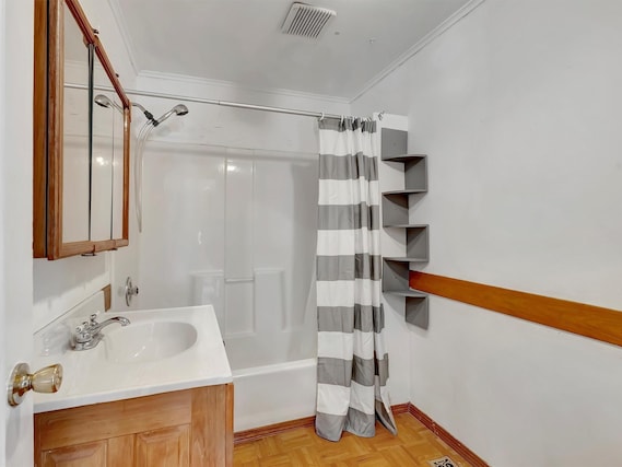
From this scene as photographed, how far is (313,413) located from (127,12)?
2658mm

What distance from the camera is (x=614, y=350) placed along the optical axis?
3.73 ft

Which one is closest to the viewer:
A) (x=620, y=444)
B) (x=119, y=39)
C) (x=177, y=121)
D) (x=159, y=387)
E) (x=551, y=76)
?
(x=159, y=387)

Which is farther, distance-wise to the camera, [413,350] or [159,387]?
[413,350]

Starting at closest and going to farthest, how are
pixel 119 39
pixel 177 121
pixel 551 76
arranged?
pixel 551 76 → pixel 119 39 → pixel 177 121

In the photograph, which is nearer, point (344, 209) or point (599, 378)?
point (599, 378)

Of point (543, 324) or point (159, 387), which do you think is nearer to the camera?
point (159, 387)

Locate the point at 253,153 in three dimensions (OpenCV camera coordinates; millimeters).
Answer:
(-514, -704, 2690)

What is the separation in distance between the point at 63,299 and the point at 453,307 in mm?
1881

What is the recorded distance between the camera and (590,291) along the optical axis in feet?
3.96

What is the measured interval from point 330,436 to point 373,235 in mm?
1237

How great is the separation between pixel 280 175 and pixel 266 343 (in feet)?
4.98

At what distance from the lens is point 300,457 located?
1.68 meters

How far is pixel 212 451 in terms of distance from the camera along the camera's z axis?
88 centimetres

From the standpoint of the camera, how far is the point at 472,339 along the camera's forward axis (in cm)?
169

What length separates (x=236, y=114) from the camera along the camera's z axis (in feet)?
8.56

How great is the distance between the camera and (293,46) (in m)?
2.08

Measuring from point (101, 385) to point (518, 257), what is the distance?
1697 mm

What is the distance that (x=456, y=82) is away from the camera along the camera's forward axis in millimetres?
1805

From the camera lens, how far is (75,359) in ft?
3.19

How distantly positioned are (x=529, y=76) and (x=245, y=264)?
2.25 m

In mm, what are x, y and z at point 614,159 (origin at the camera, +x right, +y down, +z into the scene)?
(1098, -269, 1141)

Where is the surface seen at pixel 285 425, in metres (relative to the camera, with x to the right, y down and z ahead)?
(-0.16, 1.19, 1.89)
